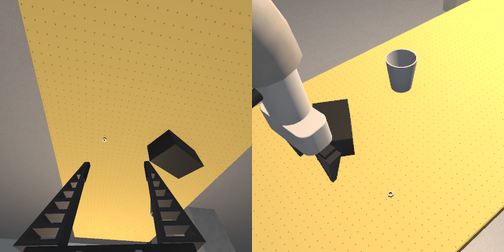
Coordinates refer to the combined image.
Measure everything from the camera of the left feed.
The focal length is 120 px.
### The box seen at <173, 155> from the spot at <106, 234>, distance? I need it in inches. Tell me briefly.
~35.0in

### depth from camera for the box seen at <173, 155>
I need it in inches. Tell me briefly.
Approximately 10.9in.

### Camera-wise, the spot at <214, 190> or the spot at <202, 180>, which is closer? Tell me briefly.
The spot at <202, 180>, I think.

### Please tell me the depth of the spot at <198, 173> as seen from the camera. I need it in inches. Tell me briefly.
It's roughly 15.9in from the lens.

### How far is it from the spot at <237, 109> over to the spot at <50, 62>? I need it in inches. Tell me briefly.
It's about 15.7in.

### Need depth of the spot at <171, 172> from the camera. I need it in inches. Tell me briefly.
Estimated at 12.4in.

